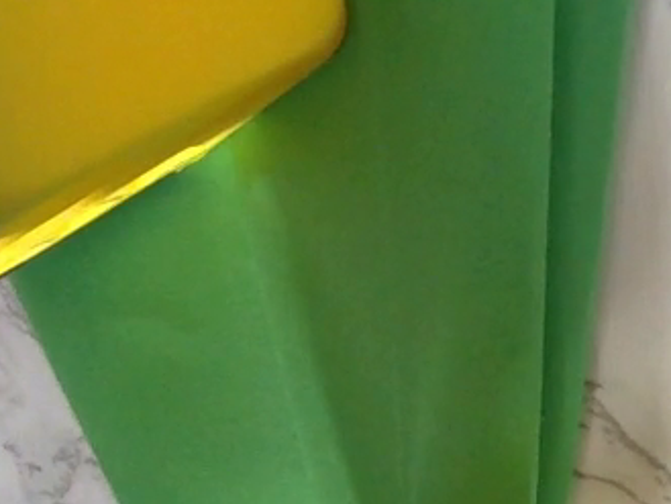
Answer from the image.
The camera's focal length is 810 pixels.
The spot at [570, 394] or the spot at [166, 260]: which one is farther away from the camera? The spot at [166, 260].
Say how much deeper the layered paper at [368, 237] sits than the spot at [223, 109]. My estimate is 2.5cm.
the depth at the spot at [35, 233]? 6.9cm, roughly.
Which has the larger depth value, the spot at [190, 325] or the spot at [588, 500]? I'd go with the spot at [190, 325].
